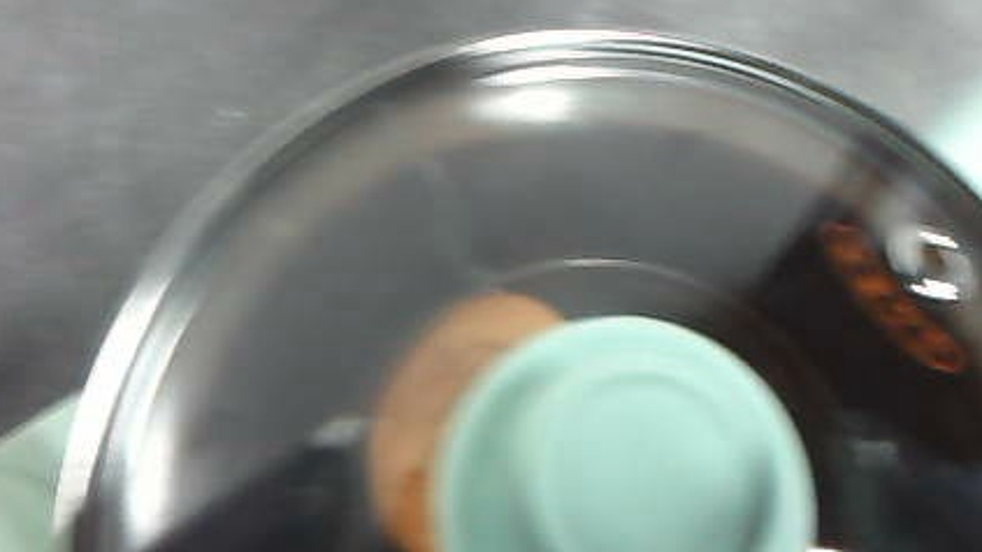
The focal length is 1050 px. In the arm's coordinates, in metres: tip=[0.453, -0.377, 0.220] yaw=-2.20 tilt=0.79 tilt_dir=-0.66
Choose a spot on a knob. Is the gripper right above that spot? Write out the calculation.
Knob: at (627, 509)
Spot straight below the gripper: (608, 453)
Offset right in the picture: about 0.002 m
Offset up in the picture: about -0.006 m
Picture right, in the arm's axes = (cos(yaw), sin(yaw)) = (cos(-2.20), sin(-2.20)) = (-0.589, -0.808)
Picture up, in the arm's axes = (-sin(yaw), cos(yaw)) = (0.808, -0.589)
Move = offset right * picture right + offset up * picture up = 0.002 * (-0.589, -0.808) + (-0.006) * (0.808, -0.589) = (-0.006, 0.002) m
Target = tip + move = (0.453, -0.377) + (-0.006, 0.002) = (0.447, -0.375) m
Length of the move = sqrt((-0.006)^2 + 0.002^2) = 0.006 m
Lined up (within 0.02 m)? 0.006 < 0.02, so yes
